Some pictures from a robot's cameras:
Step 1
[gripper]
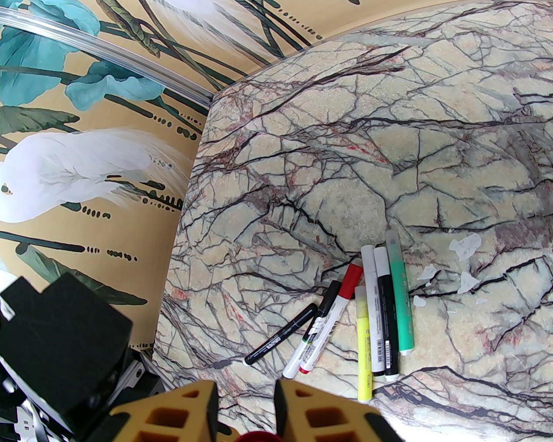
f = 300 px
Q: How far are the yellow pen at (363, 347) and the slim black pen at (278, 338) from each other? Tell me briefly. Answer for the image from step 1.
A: approx 12.0 centimetres
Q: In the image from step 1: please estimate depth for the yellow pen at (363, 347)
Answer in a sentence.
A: That's 27.9 centimetres.
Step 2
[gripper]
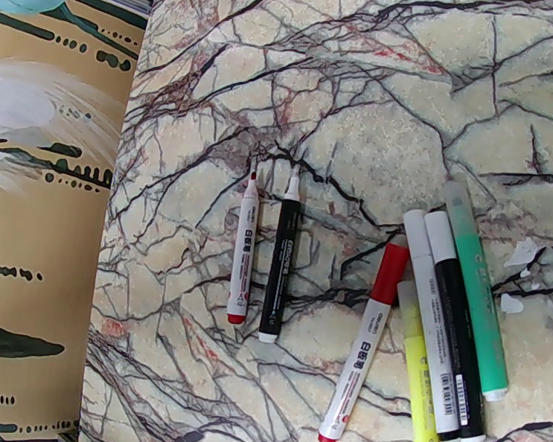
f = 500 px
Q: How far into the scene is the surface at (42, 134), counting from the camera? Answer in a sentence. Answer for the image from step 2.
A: I'd say 67.4 centimetres.
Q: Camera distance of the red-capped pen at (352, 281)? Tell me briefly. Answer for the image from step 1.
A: Approximately 31.3 centimetres.
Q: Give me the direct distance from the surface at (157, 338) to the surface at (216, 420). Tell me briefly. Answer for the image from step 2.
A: 13.0 centimetres or so.
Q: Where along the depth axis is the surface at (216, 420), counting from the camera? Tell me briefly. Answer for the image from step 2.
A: Looks like 41.9 centimetres.
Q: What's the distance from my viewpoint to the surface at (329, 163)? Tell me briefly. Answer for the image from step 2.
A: Somewhere near 38.8 centimetres.
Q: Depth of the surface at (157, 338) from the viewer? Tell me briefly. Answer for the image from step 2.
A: 51.2 centimetres or so.
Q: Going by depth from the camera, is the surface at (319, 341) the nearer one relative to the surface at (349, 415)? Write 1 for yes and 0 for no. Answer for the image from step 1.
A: 0
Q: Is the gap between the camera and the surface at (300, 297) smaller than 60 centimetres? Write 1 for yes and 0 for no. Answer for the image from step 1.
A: 1
